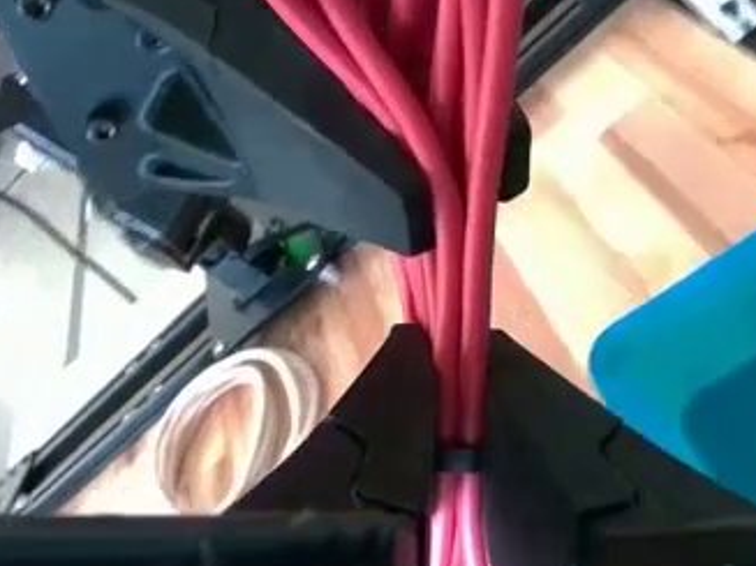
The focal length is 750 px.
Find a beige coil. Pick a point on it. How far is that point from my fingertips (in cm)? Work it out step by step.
Where the fingertips would meet: at (458, 377), depth ≈ 11.0 cm
Beige coil: at (232, 412), depth ≈ 58.1 cm
Forward = object depth - fingertip depth = 58.1 - 11.0 = 47.1 cm
Right of the fingertips ≈ -13.1 cm
Down from the fingertips ≈ 10.9 cm
Total distance = sqrt(forward^2 + right^2 + down^2) = sqrt(47.1^2 + (-13.1)^2 + 10.9^2) = 50.1 cm
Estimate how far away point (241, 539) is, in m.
0.035
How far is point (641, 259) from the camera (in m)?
0.405
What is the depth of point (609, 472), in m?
0.065
